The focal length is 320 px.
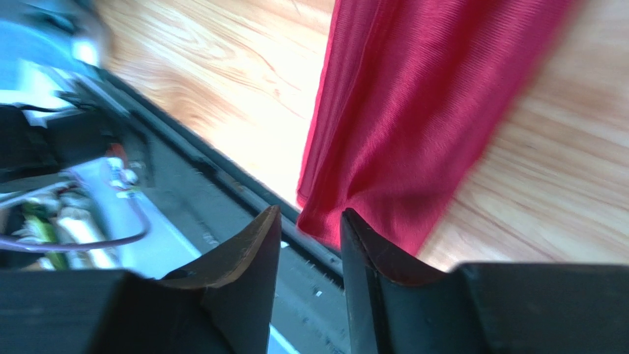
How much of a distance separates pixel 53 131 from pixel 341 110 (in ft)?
1.151

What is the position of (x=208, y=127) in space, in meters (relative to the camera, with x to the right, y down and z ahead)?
(-0.083, -0.039, 0.257)

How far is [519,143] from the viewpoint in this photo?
11.6 centimetres

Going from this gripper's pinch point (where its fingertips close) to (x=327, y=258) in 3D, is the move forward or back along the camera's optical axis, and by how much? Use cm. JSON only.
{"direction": "forward", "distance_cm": 7.6}

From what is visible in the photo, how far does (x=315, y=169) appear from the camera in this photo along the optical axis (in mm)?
185

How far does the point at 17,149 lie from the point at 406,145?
1.219 feet

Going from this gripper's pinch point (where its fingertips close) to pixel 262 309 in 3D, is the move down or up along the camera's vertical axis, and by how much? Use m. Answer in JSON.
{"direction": "down", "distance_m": 0.022}

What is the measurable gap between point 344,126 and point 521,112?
0.075 meters

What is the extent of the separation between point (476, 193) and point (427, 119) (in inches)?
1.48

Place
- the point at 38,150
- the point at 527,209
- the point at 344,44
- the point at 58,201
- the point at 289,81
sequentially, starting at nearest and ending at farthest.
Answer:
the point at 527,209, the point at 344,44, the point at 289,81, the point at 38,150, the point at 58,201

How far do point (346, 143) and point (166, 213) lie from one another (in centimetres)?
30.8

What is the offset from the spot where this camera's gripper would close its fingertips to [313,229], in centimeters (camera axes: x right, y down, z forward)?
(0.3, 1.5, 4.2)

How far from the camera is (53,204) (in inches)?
27.54

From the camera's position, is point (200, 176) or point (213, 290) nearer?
point (213, 290)

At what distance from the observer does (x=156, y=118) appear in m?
0.326

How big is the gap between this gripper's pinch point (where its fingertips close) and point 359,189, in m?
0.033

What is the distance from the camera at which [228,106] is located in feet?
0.749

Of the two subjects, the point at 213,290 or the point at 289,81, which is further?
the point at 289,81

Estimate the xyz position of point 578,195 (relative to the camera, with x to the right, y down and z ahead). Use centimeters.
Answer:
(9.4, 0.7, 11.0)

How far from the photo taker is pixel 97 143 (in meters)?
0.375

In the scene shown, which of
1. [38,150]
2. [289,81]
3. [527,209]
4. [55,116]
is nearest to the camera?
[527,209]

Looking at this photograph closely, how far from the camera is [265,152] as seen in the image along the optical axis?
22.0cm

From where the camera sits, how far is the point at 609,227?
0.108m

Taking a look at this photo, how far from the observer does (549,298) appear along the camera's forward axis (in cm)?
3.2

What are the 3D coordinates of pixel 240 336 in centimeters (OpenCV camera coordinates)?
(-1.5, 3.5, 6.8)

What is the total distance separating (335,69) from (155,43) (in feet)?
0.623

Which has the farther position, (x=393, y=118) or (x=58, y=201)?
(x=58, y=201)
